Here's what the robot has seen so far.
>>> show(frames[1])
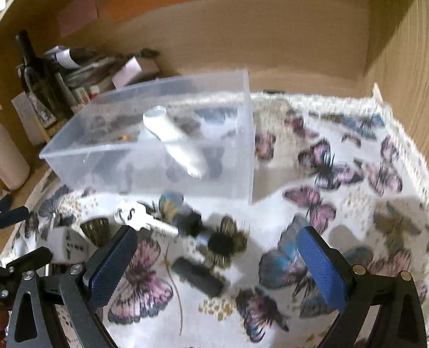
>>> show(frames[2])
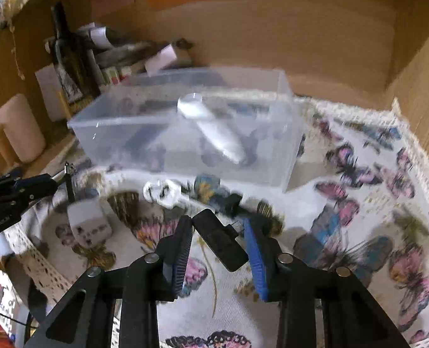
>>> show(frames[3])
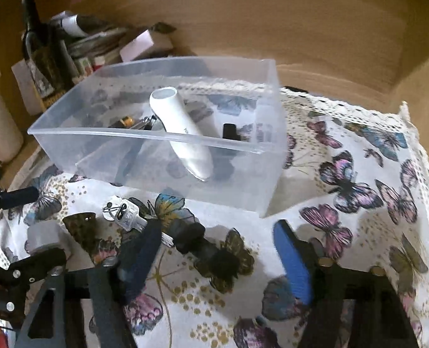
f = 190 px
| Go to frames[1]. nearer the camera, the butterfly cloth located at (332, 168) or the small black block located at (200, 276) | the small black block |
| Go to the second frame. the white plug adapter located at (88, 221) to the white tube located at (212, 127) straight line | 13.2 cm |
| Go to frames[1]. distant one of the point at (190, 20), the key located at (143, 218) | the point at (190, 20) |
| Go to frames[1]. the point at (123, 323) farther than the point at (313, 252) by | 2.4 cm |
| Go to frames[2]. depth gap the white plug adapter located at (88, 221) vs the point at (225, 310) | 2.4 cm |
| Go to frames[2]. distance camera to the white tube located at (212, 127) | 15.3 cm |
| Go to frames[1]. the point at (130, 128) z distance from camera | 31.3 cm |
